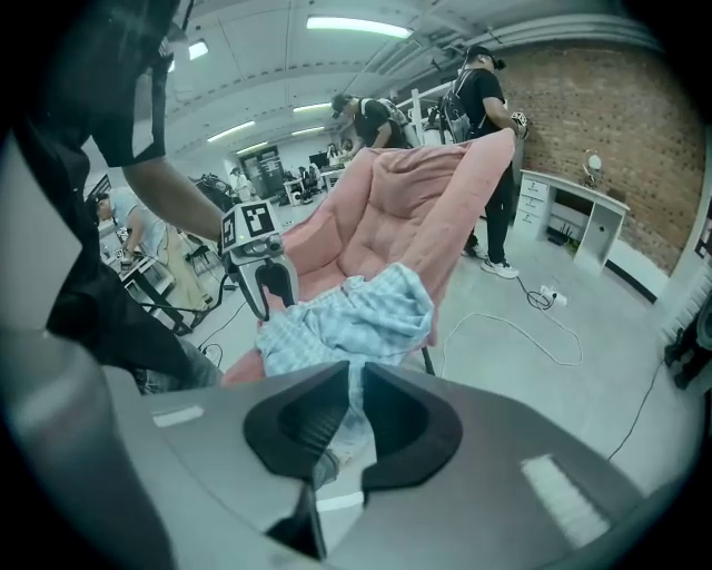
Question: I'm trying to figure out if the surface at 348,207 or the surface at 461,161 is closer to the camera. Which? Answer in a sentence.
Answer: Checking the surface at 348,207 against the surface at 461,161, the one with less depth is the surface at 461,161.

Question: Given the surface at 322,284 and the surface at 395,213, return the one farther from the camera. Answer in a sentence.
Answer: Between the surface at 395,213 and the surface at 322,284, the one that lies farther from the camera is the surface at 322,284.

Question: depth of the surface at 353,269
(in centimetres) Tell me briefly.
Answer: The depth of the surface at 353,269 is 65.1 cm.

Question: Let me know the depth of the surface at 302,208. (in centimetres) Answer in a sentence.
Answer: In this image, the depth of the surface at 302,208 is roughly 425.7 cm.

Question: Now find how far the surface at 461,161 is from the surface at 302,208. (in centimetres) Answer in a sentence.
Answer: The distance from the surface at 302,208 to the surface at 461,161 is 465.8 cm.

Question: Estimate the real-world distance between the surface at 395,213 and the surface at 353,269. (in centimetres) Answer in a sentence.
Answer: The distance separating the surface at 395,213 and the surface at 353,269 is roughly 26.3 cm.

